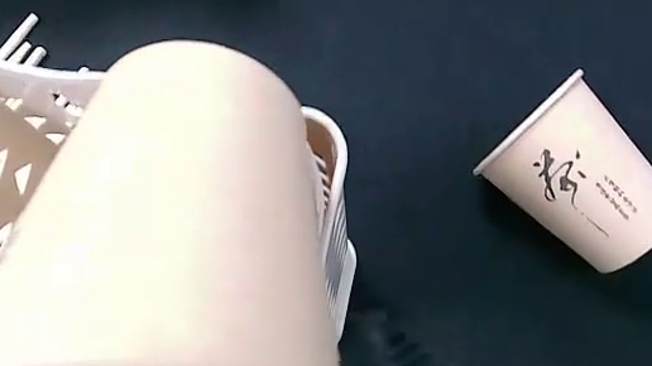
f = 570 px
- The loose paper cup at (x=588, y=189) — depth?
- Maybe 26.1 centimetres.
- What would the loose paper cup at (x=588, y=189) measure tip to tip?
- close to 8.3 centimetres
